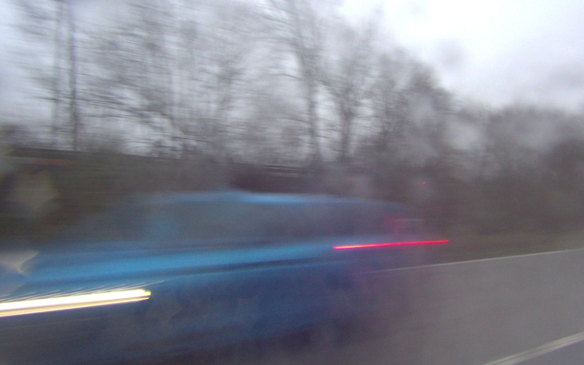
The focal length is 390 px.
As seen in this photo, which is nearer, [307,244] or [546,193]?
[307,244]

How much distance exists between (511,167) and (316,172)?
42.3 feet

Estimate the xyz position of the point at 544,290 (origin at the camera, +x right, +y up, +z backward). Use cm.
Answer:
(406, -166, -608)

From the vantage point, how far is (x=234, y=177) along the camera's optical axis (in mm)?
12838

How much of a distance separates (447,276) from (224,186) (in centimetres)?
937

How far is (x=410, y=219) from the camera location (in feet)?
15.2

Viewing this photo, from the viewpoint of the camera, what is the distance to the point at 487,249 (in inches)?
422

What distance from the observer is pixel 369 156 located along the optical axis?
64.8 feet

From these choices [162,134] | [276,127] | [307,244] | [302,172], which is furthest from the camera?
[162,134]

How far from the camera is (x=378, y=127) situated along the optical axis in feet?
68.7

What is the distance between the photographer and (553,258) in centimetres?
936

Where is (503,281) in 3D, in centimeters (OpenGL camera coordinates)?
(378, -169, -680)

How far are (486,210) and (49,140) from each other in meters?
16.8

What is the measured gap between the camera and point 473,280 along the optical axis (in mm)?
6882

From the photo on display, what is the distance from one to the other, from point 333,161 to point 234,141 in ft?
20.5

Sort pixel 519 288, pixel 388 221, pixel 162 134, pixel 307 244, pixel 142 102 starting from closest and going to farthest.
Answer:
pixel 307 244
pixel 388 221
pixel 519 288
pixel 142 102
pixel 162 134

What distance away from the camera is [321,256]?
12.4ft

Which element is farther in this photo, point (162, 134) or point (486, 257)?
point (162, 134)

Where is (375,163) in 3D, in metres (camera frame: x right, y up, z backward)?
(4.60, 0.99, -21.38)

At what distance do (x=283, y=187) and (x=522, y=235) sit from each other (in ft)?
27.9

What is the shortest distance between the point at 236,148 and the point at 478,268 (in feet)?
27.3

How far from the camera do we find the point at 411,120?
2115 centimetres

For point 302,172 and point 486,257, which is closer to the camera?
point 486,257
